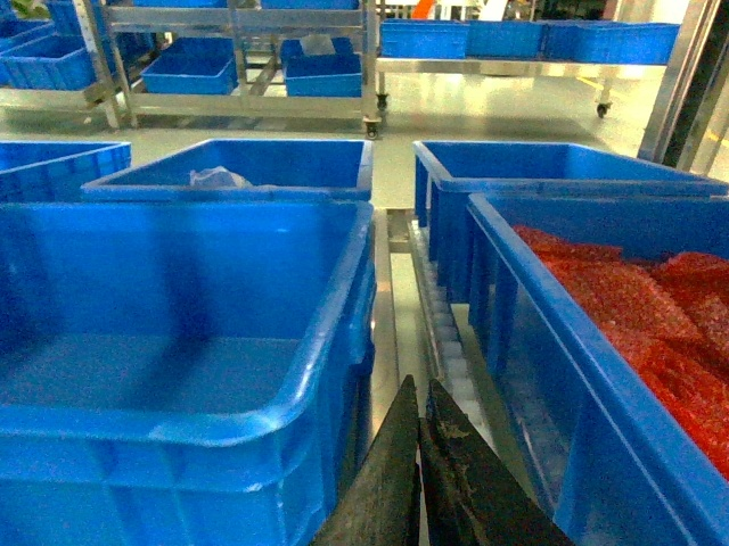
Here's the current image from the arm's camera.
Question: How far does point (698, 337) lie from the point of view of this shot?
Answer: 39.1 centimetres

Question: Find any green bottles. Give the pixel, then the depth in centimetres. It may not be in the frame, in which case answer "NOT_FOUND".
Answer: NOT_FOUND

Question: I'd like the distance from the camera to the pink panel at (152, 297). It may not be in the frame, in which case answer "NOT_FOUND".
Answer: NOT_FOUND

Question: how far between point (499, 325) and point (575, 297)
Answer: 8.5 centimetres

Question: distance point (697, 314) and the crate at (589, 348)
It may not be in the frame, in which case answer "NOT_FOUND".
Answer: 28.8 centimetres

